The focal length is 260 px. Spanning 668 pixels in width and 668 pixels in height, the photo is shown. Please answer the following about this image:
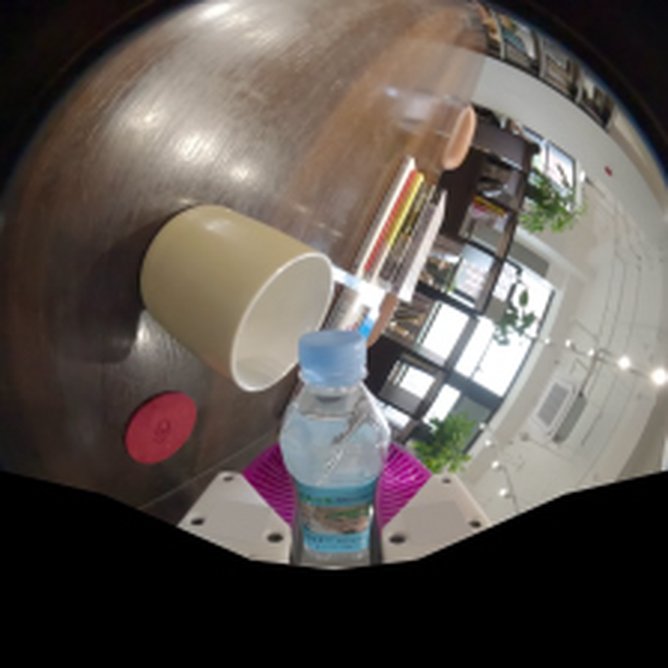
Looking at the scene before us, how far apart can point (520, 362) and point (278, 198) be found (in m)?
6.528

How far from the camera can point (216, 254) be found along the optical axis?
4.06 inches

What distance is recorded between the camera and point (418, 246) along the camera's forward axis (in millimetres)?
444

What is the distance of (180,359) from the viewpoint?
18.2cm

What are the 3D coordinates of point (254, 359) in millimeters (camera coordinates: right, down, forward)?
(-50, 16, 157)

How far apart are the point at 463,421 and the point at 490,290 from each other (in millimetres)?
1007

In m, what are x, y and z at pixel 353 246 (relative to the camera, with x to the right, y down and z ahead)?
(0.028, -0.133, 0.382)

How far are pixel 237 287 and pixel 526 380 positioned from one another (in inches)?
255.05

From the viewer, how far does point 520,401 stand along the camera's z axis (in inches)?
185.44

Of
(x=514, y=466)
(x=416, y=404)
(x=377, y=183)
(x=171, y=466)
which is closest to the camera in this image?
(x=171, y=466)

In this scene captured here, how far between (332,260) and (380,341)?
1308mm

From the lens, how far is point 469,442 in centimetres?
553.4

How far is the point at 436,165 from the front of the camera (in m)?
0.594

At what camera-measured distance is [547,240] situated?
3983mm

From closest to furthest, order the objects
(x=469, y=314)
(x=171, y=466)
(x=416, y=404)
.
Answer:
1. (x=171, y=466)
2. (x=469, y=314)
3. (x=416, y=404)

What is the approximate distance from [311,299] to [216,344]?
0.241 ft

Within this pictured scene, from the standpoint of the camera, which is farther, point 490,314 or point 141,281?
point 490,314

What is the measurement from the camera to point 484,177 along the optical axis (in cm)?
132.4

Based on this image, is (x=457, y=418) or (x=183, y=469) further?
(x=457, y=418)

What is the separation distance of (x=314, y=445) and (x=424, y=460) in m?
1.957

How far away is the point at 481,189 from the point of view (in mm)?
1343

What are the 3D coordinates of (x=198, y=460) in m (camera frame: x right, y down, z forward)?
(-0.173, 0.162, 0.268)

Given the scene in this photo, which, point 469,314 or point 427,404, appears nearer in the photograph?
point 469,314
